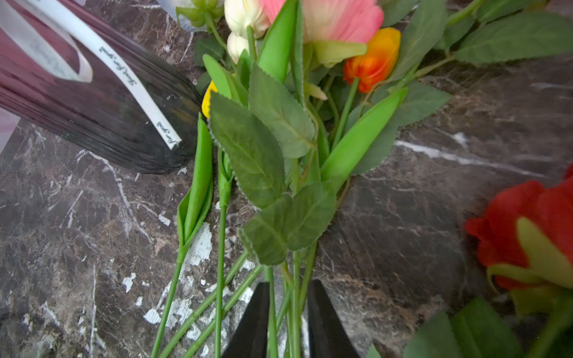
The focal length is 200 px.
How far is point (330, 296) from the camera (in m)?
0.147
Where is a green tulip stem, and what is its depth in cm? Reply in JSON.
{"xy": [347, 108], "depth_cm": 14.7}
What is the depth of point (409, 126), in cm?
15.4
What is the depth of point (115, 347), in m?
0.198
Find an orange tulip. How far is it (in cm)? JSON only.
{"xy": [371, 66], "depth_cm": 14.1}
